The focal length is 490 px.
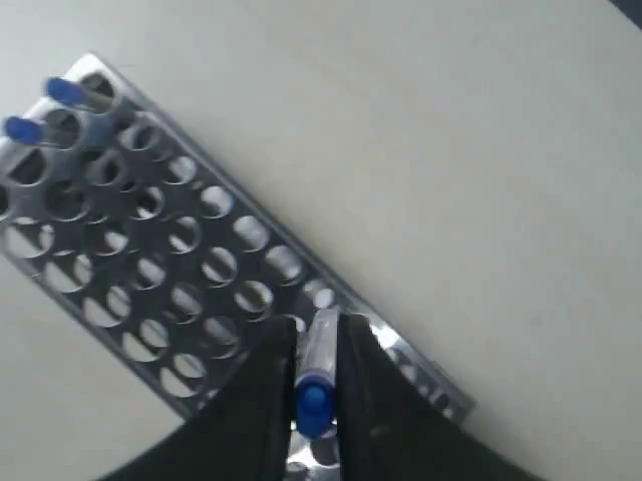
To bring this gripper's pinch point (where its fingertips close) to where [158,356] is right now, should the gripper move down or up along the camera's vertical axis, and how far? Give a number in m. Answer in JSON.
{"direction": "down", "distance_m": 0.038}

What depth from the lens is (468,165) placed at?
0.36 metres

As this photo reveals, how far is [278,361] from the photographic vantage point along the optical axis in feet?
0.30

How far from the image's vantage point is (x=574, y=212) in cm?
36.2

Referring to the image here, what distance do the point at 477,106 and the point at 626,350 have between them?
20.4cm

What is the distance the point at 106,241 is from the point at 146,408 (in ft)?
0.45

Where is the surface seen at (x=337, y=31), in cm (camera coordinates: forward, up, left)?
(35.9, 13.6, -1.3)

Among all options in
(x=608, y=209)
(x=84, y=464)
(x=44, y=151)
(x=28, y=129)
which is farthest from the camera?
(x=608, y=209)

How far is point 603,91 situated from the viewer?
0.37 metres

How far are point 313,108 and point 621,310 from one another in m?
0.26

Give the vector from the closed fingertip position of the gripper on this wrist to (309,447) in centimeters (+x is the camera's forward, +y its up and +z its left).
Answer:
(13.1, -8.3, 0.5)

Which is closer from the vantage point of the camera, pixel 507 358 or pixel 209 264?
pixel 209 264

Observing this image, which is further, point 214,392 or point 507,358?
point 507,358

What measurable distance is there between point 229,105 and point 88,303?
0.17m

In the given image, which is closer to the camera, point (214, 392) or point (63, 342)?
point (214, 392)

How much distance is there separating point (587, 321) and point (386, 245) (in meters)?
0.15

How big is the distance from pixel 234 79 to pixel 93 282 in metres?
0.17

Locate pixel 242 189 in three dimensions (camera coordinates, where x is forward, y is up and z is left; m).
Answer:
(0.264, 0.016, 0.041)

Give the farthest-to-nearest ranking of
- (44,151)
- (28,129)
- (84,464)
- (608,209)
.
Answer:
(608,209) > (84,464) > (44,151) > (28,129)

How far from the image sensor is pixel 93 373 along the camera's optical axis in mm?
332

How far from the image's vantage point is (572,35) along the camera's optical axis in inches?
14.64

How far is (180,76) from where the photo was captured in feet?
1.14

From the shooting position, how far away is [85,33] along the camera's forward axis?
13.61 inches

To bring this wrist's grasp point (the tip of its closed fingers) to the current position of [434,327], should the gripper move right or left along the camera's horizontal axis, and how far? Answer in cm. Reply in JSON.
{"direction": "right", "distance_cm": 8.2}

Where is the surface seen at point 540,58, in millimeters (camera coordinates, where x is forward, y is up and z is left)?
(369, 119, -163)

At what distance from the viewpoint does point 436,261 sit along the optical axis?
35.4 cm

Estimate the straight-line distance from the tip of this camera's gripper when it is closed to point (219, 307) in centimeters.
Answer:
15.0
